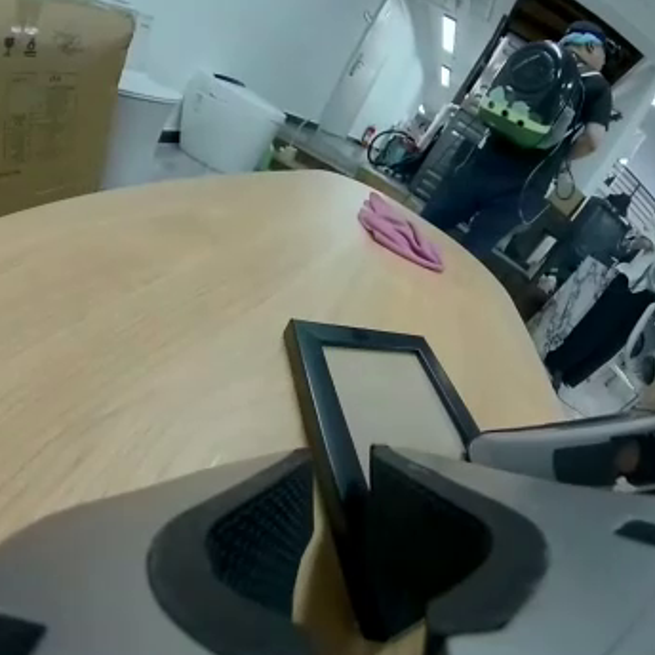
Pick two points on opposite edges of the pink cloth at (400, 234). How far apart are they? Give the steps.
Real size ≈ 15.5 cm
Edges: (362, 207), (442, 264)
Apparent size = sqrt((442 - 362)^2 + (264 - 207)^2) = 98 px
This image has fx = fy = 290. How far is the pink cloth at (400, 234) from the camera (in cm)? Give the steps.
Depth = focal length * real size / apparent size = 290 * 15.5 / 98 = 45.9 cm
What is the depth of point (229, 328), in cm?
15.2
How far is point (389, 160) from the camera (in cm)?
284.9
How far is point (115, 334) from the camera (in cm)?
11.4
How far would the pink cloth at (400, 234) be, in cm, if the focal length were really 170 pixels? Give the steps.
Depth = focal length * real size / apparent size = 170 * 15.5 / 98 = 26.9 cm
